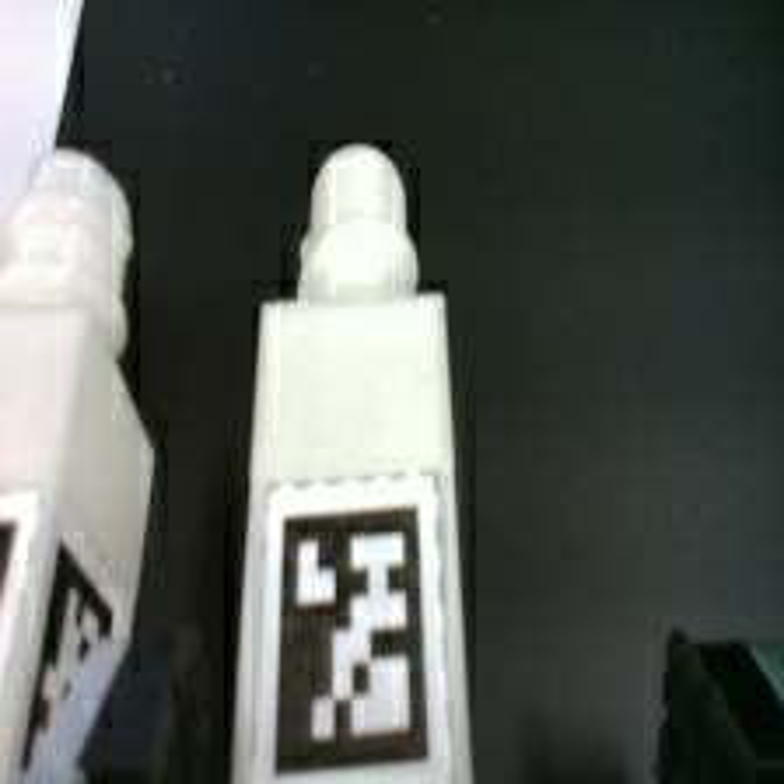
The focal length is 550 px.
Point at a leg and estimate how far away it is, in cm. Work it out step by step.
Pixel: (351, 491)
Endpoints: (250, 465), (453, 465)
Size in pixels = 453 - 250 = 203 px
Real size ≈ 3.0 cm
Distance = focal length * real size / size in pixels = 550 * 3.0 / 203 = 8.1 cm
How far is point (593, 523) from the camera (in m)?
0.11
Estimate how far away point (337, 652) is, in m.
0.07
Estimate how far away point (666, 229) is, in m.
0.14
